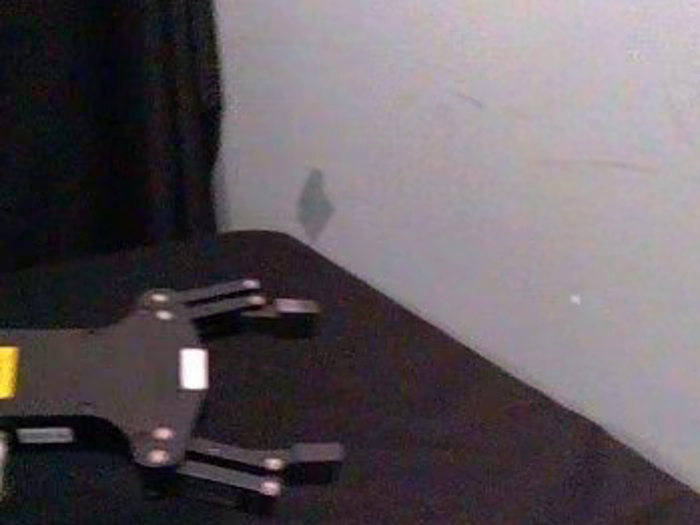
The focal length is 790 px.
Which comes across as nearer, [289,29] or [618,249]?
[618,249]

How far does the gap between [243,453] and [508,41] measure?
34.6 cm

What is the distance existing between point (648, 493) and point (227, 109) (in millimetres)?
629

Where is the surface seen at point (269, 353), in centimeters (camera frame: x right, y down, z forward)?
(-6.0, 6.9, 59.2)

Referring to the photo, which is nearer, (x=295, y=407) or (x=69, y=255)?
(x=295, y=407)

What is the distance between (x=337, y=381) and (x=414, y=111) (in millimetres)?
217

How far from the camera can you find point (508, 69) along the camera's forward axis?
0.525 m

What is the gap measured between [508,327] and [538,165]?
0.401ft

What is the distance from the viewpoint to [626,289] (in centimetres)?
47.4

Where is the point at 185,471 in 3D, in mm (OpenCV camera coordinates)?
(-59, 76, 280)

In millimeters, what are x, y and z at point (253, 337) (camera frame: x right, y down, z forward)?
(-75, 60, 617)

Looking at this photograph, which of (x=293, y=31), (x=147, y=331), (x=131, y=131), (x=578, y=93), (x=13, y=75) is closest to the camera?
(x=147, y=331)

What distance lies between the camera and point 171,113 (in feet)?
2.913

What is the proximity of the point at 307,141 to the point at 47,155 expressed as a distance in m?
0.307

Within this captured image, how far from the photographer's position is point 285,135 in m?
0.797

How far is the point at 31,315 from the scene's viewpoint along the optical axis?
0.645 meters

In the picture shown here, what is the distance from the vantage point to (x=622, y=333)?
481 millimetres

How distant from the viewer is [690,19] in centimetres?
41.0

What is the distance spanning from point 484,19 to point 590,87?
10.2 centimetres

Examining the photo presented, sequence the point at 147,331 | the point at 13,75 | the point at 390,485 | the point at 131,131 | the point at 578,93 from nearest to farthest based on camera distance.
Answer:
the point at 147,331
the point at 390,485
the point at 578,93
the point at 13,75
the point at 131,131

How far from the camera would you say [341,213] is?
73.7 cm

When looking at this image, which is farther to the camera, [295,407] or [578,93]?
[295,407]

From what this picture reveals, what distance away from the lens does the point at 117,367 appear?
0.302m
